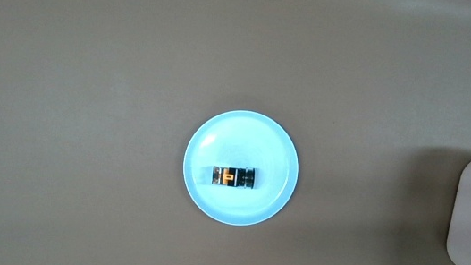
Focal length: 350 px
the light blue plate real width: 18.8 centimeters
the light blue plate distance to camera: 57.2 centimeters
